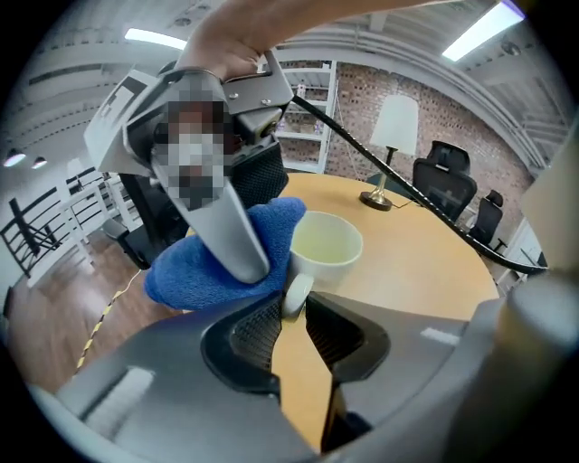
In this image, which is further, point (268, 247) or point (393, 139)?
point (393, 139)

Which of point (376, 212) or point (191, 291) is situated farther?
point (376, 212)

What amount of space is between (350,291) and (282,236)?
143 mm

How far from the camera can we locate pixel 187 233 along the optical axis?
0.245m

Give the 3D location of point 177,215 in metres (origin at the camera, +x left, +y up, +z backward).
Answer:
(0.515, 0.058, -0.515)

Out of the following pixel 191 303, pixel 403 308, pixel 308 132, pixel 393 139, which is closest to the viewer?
pixel 191 303

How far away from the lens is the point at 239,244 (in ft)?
0.313

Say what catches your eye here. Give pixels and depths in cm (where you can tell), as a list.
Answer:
- cream mug (325, 249)
- blue cloth (176, 276): 8.7 cm

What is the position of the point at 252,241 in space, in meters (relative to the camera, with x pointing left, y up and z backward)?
(0.028, -0.010, -0.098)

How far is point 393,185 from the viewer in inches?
37.10

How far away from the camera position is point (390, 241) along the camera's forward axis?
0.284 m

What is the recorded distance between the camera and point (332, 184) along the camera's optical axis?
2.009 ft

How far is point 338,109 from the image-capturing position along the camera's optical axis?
1.625 metres

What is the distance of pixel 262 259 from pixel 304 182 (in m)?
0.555

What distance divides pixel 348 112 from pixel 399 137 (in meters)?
2.047

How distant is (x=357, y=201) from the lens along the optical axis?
18.71 inches

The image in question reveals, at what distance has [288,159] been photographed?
7.094ft

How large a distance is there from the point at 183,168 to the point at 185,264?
0.073 metres
